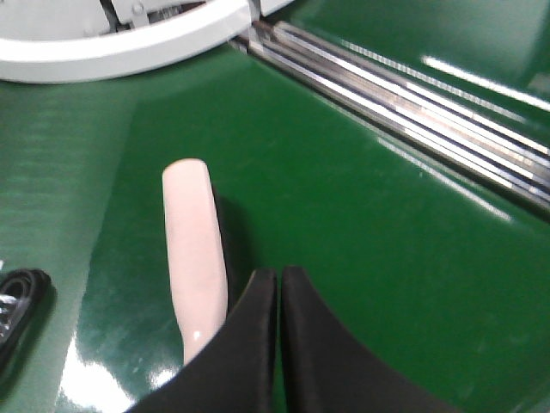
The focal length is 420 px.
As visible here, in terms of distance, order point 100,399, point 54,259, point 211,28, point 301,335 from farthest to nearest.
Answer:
point 211,28
point 54,259
point 100,399
point 301,335

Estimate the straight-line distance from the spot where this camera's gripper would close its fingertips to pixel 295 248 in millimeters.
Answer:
233

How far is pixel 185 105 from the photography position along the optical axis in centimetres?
48.2

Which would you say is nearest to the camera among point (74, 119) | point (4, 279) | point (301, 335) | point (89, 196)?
point (301, 335)

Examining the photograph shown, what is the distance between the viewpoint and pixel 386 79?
48.4cm

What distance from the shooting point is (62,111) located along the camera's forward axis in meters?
0.493

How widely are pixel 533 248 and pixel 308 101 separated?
25.7cm

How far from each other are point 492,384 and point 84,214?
13.94 inches

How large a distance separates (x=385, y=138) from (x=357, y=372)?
0.375m

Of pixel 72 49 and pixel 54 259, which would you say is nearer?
pixel 54 259

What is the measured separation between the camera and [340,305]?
0.317 m

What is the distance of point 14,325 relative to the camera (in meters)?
0.312

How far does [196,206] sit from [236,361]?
25.0cm

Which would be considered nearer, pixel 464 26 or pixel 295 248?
pixel 295 248

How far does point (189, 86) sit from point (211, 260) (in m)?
0.283

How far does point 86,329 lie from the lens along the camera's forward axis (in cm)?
32.5

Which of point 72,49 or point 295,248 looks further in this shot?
point 72,49

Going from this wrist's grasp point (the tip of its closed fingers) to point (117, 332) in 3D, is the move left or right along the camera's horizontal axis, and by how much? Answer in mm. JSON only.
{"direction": "left", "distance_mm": 120}

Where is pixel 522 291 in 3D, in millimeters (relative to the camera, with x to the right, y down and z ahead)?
(179, 73, 312)

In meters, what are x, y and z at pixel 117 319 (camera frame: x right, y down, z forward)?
(-0.122, 0.099, 0.328)

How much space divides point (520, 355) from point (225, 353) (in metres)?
0.281

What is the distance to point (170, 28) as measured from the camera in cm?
51.7

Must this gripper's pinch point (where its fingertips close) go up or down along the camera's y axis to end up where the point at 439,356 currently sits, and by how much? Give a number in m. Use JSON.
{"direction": "down", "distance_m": 0.082}

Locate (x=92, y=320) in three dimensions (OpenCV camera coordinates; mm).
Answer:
(-142, 100, 329)

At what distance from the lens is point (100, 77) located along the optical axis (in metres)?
0.519

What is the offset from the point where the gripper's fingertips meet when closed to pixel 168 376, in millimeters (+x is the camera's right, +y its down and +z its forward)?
(-76, 99, 177)

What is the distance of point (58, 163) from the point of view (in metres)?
0.440
